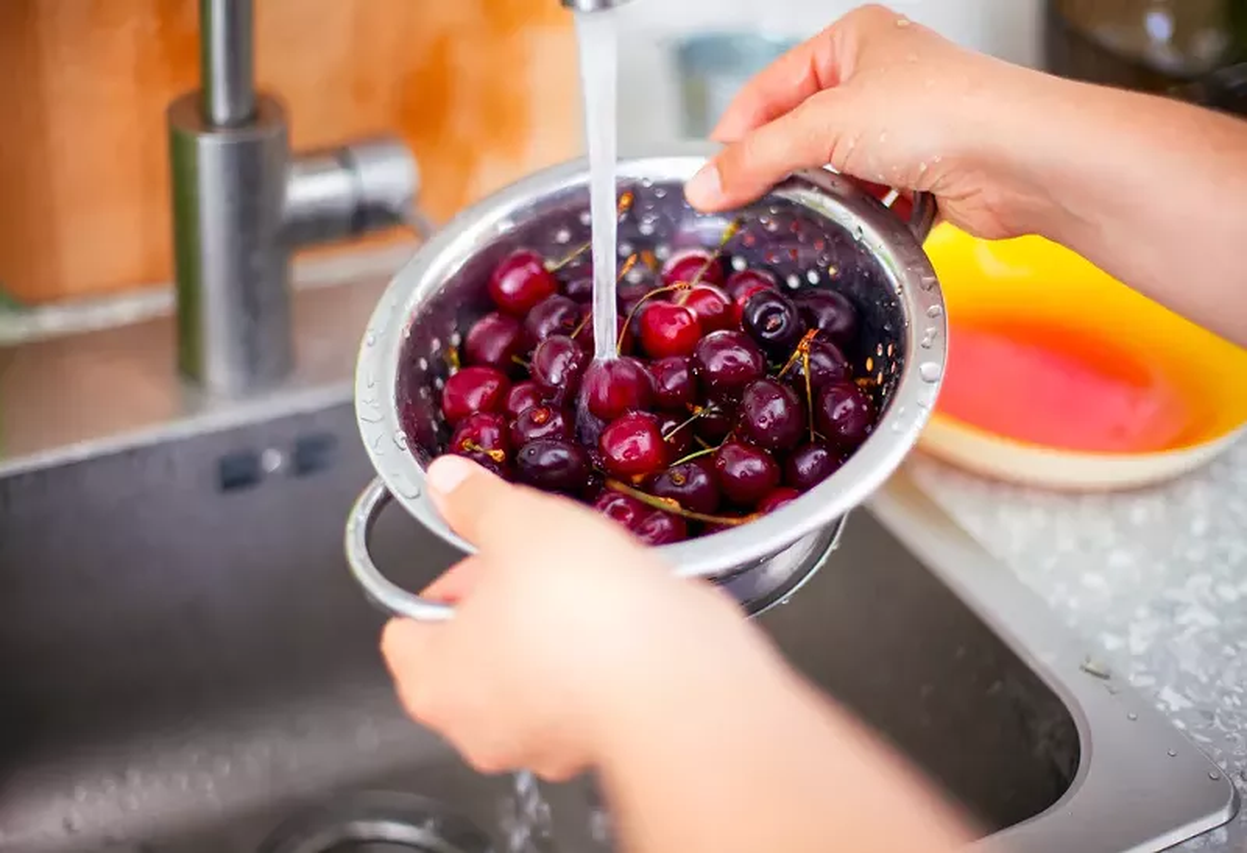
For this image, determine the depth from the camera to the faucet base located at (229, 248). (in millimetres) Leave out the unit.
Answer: 738
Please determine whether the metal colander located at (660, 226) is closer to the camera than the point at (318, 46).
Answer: yep
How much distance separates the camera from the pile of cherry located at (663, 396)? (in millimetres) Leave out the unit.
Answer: 642
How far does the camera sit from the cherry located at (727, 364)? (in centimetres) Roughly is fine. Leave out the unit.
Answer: 64
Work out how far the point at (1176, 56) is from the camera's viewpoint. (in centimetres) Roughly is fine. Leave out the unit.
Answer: 91
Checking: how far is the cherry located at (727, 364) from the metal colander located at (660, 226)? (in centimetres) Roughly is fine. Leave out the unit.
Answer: 7
